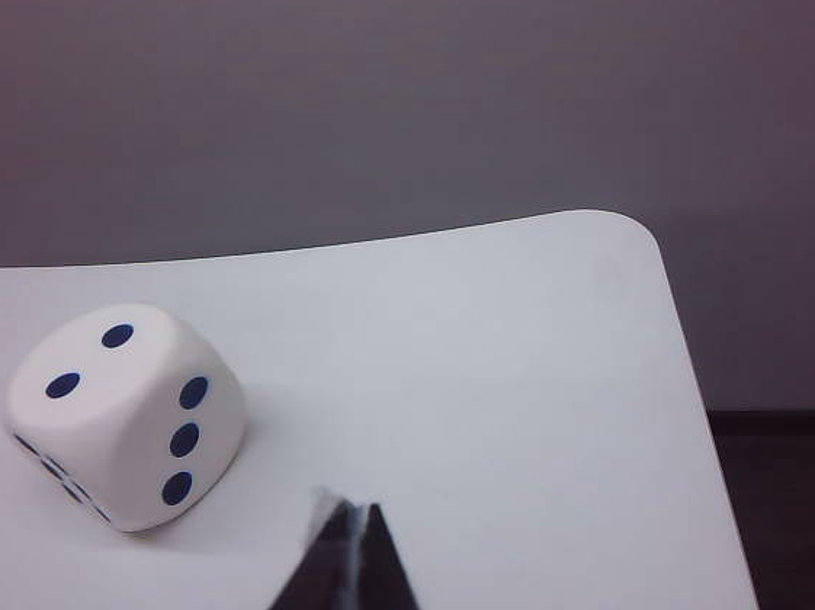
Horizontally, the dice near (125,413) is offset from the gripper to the left.
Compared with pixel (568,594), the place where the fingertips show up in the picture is higher.
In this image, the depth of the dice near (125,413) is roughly 28.9 cm.
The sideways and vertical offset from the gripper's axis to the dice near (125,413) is 12.3 cm left and 12.6 cm down.
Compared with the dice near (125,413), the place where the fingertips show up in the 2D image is lower.
